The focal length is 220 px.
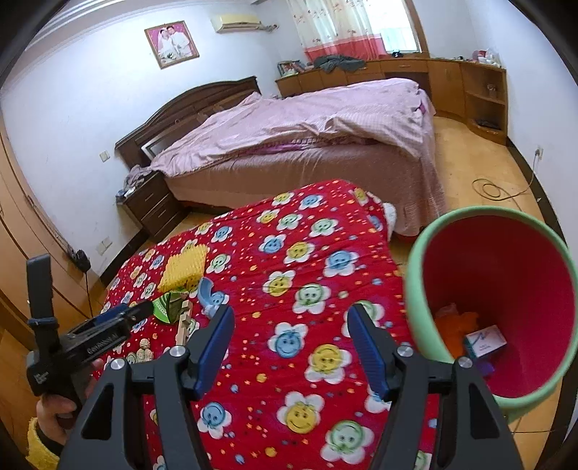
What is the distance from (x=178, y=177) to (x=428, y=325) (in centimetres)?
174.5

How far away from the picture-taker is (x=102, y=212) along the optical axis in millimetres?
1465

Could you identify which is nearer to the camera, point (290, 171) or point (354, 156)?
point (354, 156)

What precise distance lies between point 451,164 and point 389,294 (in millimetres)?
1650

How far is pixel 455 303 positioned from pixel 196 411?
0.431 metres

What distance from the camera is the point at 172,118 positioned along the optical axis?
176.8 cm

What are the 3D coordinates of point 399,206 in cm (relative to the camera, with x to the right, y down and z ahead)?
(39.8, -16.3, 72.5)

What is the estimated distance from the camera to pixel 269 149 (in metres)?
0.955

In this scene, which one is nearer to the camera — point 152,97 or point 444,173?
point 444,173

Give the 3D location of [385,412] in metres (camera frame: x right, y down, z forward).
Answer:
(0.074, 0.123, 0.125)

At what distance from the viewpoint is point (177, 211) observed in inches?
70.42

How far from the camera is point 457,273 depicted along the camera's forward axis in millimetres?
266

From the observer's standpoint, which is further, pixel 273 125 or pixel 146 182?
pixel 146 182

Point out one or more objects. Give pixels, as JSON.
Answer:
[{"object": "red bin", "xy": [506, 289]}]

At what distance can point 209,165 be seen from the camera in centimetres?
121.1

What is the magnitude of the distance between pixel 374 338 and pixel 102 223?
227.2 cm

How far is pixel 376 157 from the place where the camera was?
0.670 meters

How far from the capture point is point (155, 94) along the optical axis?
154.8 centimetres
